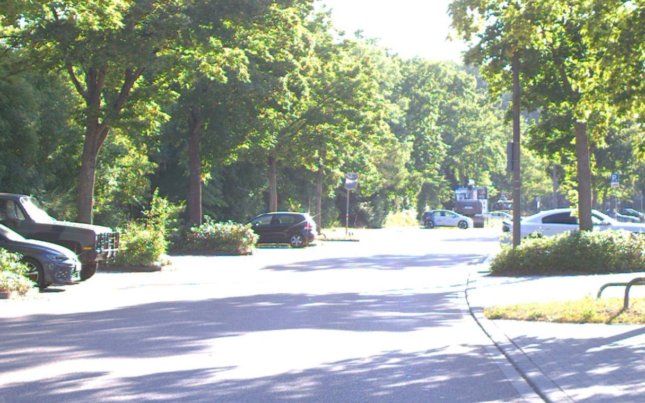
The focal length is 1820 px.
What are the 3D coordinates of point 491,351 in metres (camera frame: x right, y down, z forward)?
(1.70, 1.50, 18.26)

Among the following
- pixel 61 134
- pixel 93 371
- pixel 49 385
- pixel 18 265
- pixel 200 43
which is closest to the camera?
pixel 49 385

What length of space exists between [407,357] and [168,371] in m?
2.73

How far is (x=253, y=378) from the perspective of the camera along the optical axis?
15.3m

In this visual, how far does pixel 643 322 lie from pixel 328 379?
729 centimetres

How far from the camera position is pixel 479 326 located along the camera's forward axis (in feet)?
73.5

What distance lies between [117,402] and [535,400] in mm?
3189

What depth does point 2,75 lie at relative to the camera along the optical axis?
5526 cm

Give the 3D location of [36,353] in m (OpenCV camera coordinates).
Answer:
(-2.79, 1.48, 17.76)

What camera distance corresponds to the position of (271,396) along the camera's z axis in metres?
14.0

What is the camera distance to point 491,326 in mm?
22395

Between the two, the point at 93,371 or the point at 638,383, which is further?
the point at 93,371

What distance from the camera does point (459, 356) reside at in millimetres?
17785

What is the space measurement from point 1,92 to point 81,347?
36520mm

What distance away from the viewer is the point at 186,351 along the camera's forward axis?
58.0ft

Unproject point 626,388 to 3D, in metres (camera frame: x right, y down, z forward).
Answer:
(2.40, 1.47, 14.34)

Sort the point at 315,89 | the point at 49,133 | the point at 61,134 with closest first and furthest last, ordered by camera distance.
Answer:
the point at 49,133, the point at 61,134, the point at 315,89

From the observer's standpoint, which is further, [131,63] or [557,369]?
[131,63]

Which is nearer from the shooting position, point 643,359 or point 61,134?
point 643,359

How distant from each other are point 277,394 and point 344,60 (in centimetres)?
6637

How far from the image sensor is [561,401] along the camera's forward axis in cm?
1388

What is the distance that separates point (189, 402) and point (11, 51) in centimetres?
3893

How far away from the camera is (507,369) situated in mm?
16342
